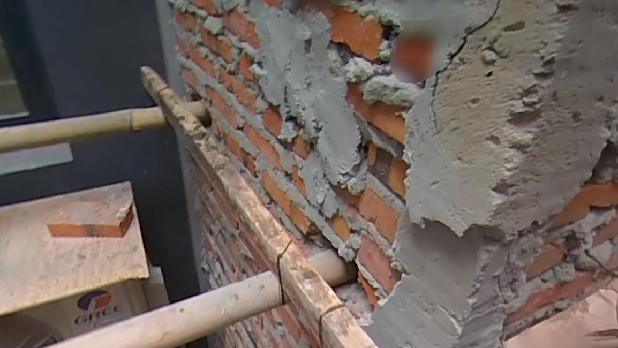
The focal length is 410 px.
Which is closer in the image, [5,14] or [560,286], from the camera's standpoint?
[560,286]

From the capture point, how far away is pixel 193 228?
1513 mm

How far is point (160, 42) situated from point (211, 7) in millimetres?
400

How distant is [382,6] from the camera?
413 mm

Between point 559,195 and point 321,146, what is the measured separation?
321 millimetres

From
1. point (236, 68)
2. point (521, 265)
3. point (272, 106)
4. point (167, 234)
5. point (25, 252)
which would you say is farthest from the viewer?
point (167, 234)

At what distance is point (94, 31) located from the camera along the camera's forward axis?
42.15 inches

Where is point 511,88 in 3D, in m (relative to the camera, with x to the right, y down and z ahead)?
(0.151, -0.064, 0.302)

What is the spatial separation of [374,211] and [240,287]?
0.245 metres

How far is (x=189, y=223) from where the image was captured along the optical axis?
150.6cm

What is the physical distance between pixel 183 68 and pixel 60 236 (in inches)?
22.39

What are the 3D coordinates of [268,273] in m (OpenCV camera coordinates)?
(-0.066, 0.163, 0.661)

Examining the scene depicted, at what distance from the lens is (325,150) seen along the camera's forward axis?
1.967ft

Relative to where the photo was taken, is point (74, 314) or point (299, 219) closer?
point (299, 219)

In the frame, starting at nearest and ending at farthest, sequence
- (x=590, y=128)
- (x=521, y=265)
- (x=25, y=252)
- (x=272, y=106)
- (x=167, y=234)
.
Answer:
1. (x=590, y=128)
2. (x=521, y=265)
3. (x=272, y=106)
4. (x=25, y=252)
5. (x=167, y=234)

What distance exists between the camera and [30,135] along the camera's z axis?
99.1cm

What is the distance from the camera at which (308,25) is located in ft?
1.769

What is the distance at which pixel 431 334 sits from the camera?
0.490m

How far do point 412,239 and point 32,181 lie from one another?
1.252m

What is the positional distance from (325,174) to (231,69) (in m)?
0.391

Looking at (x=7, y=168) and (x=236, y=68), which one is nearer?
(x=236, y=68)

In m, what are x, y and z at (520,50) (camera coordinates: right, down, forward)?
(0.151, -0.088, 0.288)

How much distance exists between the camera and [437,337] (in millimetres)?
481
